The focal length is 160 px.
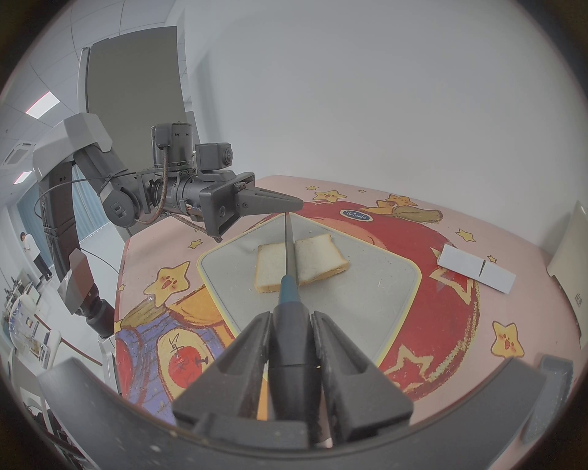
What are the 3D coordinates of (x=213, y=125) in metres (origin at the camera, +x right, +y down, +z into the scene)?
(-0.486, -0.675, 0.796)

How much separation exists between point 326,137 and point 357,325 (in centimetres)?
47.3

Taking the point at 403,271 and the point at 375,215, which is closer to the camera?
the point at 403,271

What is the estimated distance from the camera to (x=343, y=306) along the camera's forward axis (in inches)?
5.52

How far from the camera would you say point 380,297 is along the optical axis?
141mm

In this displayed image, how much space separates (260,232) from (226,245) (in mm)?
61

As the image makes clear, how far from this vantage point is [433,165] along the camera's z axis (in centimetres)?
26.6

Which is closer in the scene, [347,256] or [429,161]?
[347,256]

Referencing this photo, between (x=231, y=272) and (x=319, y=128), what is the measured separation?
1.489 feet

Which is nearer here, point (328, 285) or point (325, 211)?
point (328, 285)

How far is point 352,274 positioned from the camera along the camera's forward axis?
6.75 inches

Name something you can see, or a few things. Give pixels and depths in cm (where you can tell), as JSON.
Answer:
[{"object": "blade", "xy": [288, 245]}, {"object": "bread", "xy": [318, 259], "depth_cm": 18.7}]

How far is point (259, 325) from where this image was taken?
0.073 meters

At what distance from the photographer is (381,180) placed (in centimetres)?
37.2

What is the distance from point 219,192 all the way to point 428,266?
0.255m

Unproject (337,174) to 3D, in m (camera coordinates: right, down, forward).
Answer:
(0.136, -0.183, 0.455)

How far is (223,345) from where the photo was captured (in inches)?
4.75

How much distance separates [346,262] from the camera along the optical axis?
6.83 inches
